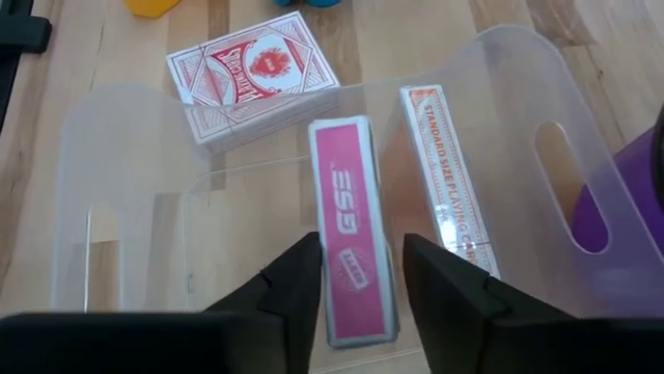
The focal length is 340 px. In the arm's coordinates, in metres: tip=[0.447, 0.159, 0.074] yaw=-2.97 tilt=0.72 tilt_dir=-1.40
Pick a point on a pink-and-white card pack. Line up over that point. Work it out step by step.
Pink-and-white card pack: at (363, 325)
Spot straight below the gripper: (364, 245)
Gap right in the picture: about -0.002 m
Gap up in the picture: about -0.023 m
Picture right, in the arm's axes = (cos(yaw), sin(yaw)) = (cos(-2.97), sin(-2.97)) = (-0.985, -0.171)
Picture up, in the arm's axes = (-sin(yaw), cos(yaw)) = (0.171, -0.985)
Move = gap right * picture right + gap up * picture up = -0.002 * (-0.985, -0.171) + (-0.023) * (0.171, -0.985) = (-0.002, 0.023) m
New position = tip + move = (0.447, 0.159) + (-0.002, 0.023) = (0.445, 0.182) m
Length of the move = sqrt((-0.002)^2 + 0.023^2) = 0.023 m
Lined up to begin with (within 0.02 m)? 0.023 >= 0.02, so no
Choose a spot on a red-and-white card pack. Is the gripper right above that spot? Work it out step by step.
Red-and-white card pack: at (264, 62)
Spot straight below the gripper: (364, 245)
Gap right in the picture: about -0.053 m
Gap up in the picture: about 0.124 m
Picture right, in the arm's axes = (cos(yaw), sin(yaw)) = (cos(-2.97), sin(-2.97)) = (-0.985, -0.171)
Picture up, in the arm's axes = (-sin(yaw), cos(yaw)) = (0.171, -0.985)
Move = gap right * picture right + gap up * picture up = -0.053 * (-0.985, -0.171) + 0.124 * (0.171, -0.985) = (0.073, -0.113) m
New position = tip + move = (0.447, 0.159) + (0.073, -0.113) = (0.520, 0.046) m
Length of the move = sqrt(0.073^2 + (-0.113)^2) = 0.135 m
Lined up (within 0.02 m)? 0.135 >= 0.02, so no
